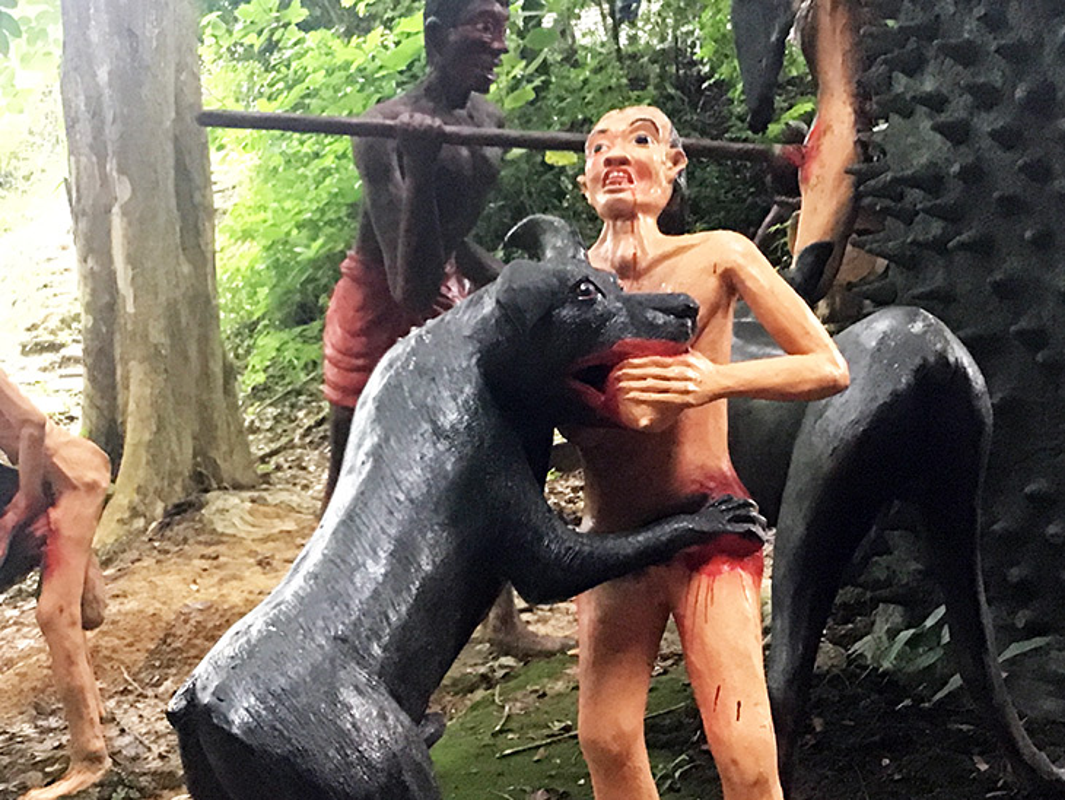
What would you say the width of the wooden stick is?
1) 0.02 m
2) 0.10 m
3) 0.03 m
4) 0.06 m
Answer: 3
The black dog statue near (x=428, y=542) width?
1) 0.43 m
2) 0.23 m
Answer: 1
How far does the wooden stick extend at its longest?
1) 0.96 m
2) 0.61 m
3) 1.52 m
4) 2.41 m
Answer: 3
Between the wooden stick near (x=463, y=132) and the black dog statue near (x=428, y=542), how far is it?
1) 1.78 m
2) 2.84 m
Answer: 1
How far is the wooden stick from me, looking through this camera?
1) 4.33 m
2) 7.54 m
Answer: 1
